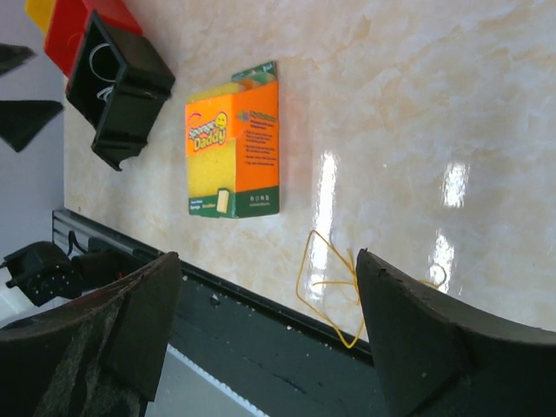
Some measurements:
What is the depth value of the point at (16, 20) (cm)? 66.8 cm.
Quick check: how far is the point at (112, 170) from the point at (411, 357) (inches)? 24.0 in.
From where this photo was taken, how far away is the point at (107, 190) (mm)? 612 mm.
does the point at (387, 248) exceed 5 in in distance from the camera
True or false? True.
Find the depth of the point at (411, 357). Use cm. 9.1 cm.
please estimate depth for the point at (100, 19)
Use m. 0.428 m.
